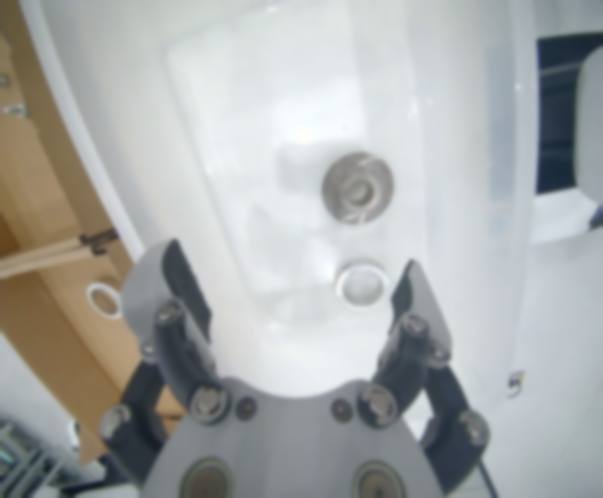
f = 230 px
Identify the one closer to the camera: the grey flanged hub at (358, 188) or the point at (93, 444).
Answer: The grey flanged hub at (358, 188), it seems.
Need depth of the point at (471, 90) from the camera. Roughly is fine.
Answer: I'd estimate 15 centimetres.
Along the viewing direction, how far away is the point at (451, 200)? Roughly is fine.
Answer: Looks like 18 centimetres.
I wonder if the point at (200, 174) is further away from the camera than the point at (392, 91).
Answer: Yes
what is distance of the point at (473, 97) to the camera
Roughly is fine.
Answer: Close to 15 centimetres.
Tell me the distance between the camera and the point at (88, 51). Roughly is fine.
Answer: Estimated at 16 centimetres.
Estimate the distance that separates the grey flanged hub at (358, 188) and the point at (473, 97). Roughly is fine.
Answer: Looks like 10 centimetres.
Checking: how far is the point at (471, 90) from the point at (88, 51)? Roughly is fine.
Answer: The distance is about 30 centimetres.
